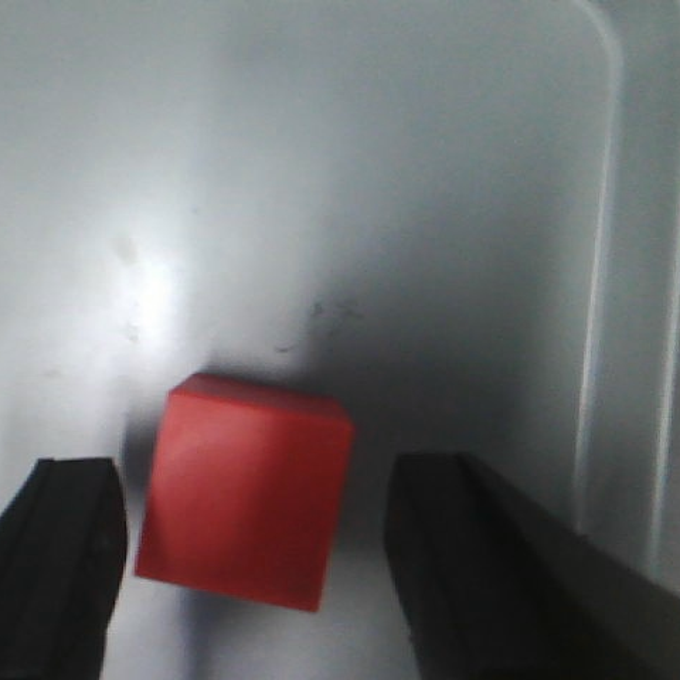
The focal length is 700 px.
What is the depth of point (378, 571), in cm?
15.8
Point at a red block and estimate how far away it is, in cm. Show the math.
Position in the image: (245, 490)
Endpoints: (150, 470), (339, 509)
Apparent size = √((339 - 150)² + (509 - 470)²) = 193 px
Physical size ≈ 3.4 cm
Depth = focal length · physical size / apparent size = 700 · 3.4 / 193 = 12.3 cm
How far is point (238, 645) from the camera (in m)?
0.159
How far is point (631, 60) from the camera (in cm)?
15.4
